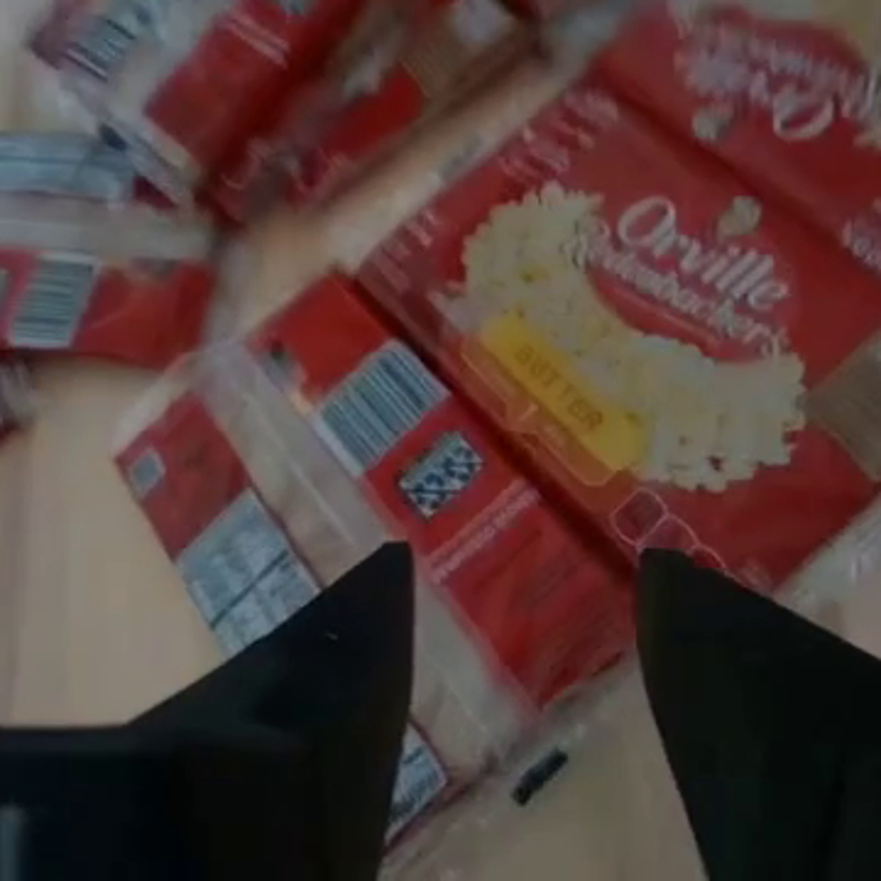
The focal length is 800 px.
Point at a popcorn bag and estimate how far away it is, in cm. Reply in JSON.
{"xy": [718, 380], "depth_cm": 21.1}
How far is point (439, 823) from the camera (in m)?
0.205
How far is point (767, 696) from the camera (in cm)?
7.0
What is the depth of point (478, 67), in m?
0.286
